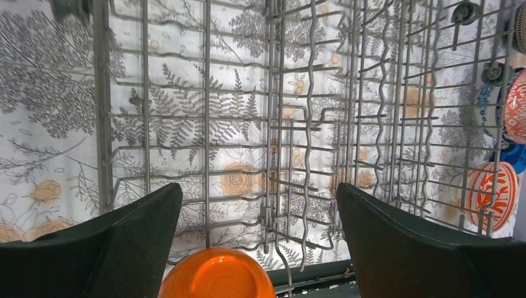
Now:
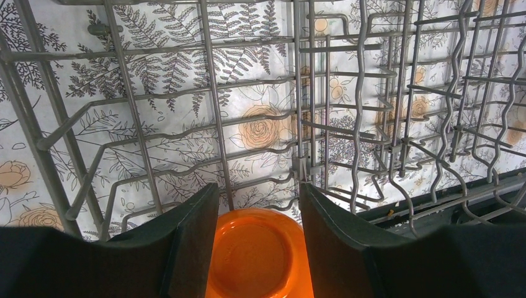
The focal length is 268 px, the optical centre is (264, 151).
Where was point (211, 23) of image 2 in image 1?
[210, 103]
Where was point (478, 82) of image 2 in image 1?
[410, 164]
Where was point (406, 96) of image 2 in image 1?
[353, 169]
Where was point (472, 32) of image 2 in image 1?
[400, 127]
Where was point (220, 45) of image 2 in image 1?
[215, 118]
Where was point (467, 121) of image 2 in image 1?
[407, 195]
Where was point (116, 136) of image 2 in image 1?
[129, 172]
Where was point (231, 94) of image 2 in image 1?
[218, 152]
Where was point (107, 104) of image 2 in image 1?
[129, 149]
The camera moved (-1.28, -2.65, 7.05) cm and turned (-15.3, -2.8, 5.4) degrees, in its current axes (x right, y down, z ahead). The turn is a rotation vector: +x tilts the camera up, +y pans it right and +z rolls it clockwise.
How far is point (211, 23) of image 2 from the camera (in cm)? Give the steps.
In image 1: (210, 103)
Lens distortion: small
Corrected for the turn = (210, 103) rotated by (15.3, 2.8, -5.4) degrees = (211, 30)
Disparity in y = 30 - 23 = 7 px, too small to triangulate
Depth ≈ 18.8 cm
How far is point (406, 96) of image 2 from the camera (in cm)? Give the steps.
In image 1: (353, 169)
Lens distortion: small
Corrected for the turn = (353, 169) rotated by (15.3, 2.8, -5.4) degrees = (368, 87)
Disparity in x = 368 - 406 = -38 px
Pixels from centre = 368 - 264 = 104 px
Depth = (focal length * move right - pixels from centre * move ahead) / disparity = (268 * (-1.28) - 104 * 7.05) / (-38) = (-343.04 - 733.2) / (-38) = -1076.24 / (-38) = 28.3 cm
